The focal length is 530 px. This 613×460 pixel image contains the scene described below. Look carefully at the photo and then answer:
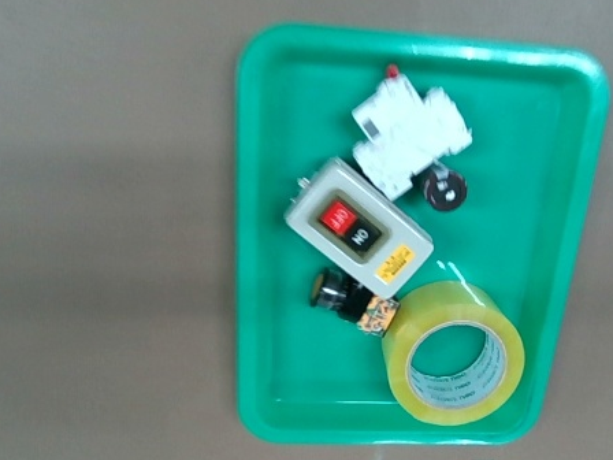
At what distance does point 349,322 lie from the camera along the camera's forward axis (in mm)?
423

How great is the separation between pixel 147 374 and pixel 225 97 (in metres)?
0.242

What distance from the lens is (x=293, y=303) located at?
441 millimetres

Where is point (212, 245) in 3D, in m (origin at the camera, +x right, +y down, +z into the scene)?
(-0.074, 0.013, 0.429)

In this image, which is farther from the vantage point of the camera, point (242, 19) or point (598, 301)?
point (598, 301)

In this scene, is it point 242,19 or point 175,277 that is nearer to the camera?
point 242,19

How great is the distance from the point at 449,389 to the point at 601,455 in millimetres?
192

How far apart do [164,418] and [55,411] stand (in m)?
0.094

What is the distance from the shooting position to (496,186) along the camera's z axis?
0.413 m

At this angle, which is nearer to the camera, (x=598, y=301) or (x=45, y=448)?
(x=598, y=301)

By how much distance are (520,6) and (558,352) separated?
29.0 centimetres

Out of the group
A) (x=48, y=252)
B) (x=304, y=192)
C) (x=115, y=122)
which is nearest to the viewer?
(x=304, y=192)

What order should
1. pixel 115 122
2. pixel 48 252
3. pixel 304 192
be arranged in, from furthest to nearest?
1. pixel 48 252
2. pixel 115 122
3. pixel 304 192

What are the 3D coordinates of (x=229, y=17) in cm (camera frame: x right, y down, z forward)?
(-5.3, -14.7, 38.5)

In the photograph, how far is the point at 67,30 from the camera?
389mm

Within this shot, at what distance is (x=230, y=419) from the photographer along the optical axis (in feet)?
1.553

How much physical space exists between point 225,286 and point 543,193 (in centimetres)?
26.8

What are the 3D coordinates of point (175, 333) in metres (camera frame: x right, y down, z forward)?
(-0.109, 0.087, 0.450)

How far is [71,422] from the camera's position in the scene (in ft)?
1.557

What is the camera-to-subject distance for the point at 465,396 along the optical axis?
0.428m

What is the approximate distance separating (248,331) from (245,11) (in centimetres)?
23.4

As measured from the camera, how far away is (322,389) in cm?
46.5

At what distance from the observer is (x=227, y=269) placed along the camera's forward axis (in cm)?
43.4
